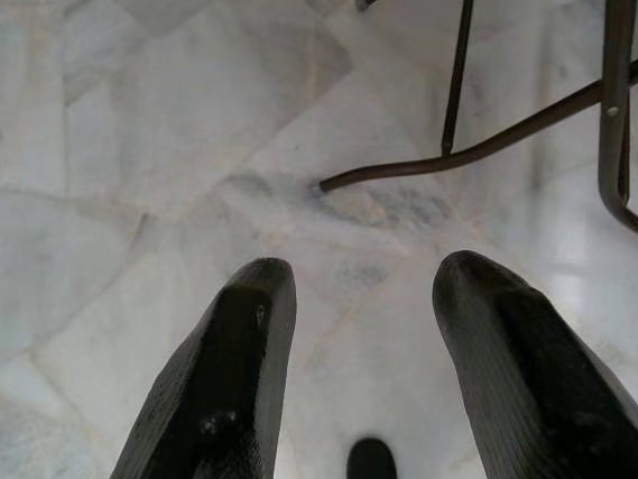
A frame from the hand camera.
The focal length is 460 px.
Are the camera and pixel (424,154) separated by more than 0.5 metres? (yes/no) Yes.
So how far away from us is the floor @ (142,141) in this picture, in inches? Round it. Somewhere near 34 inches.
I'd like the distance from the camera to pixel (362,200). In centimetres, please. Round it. Somewhere near 79 centimetres.
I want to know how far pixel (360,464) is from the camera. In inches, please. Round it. Approximately 25 inches.
